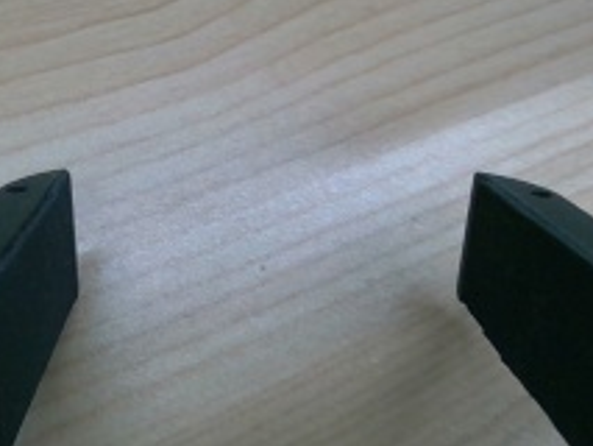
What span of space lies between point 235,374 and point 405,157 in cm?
5.6

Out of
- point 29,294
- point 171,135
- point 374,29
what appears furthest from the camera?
point 374,29

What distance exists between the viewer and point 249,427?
0.327 ft

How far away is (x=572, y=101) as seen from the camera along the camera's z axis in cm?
14.1

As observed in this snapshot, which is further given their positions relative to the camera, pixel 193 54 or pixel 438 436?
pixel 193 54

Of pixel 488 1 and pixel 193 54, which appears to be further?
pixel 488 1

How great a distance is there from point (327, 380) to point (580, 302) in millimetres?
44

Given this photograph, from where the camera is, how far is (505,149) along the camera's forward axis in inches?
5.21

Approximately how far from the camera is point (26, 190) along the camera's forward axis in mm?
79

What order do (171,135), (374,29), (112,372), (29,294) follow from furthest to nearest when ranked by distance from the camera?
1. (374,29)
2. (171,135)
3. (112,372)
4. (29,294)

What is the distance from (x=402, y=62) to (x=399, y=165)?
0.027m

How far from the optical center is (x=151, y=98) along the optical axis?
4.82 inches

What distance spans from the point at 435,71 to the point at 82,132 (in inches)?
3.10

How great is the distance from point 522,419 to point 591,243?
0.144 feet

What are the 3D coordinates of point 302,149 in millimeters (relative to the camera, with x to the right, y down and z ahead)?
(1, -15, 124)

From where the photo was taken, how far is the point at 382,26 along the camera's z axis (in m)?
0.142

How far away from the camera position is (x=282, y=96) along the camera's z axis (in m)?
0.129

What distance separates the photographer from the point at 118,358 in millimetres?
100

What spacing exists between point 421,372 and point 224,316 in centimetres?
3.5

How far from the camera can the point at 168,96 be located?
12.3cm

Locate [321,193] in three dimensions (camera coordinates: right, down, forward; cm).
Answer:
(0.4, -0.6, 12.0)

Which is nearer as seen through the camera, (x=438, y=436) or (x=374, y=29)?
(x=438, y=436)

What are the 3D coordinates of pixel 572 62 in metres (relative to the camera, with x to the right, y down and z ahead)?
(0.063, -0.037, 0.146)
